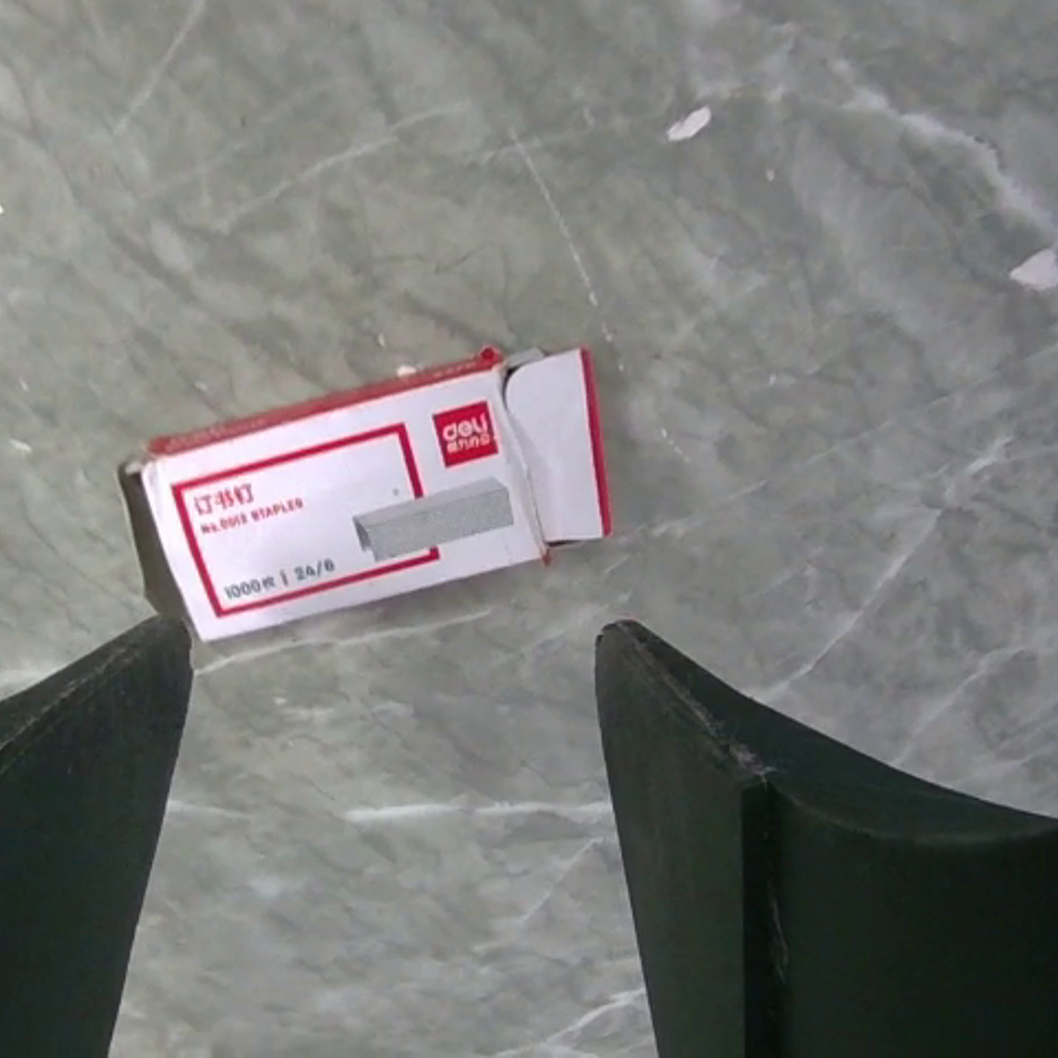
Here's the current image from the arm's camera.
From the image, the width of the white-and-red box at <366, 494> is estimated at 4 cm.
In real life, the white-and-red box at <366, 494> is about 9 cm long.
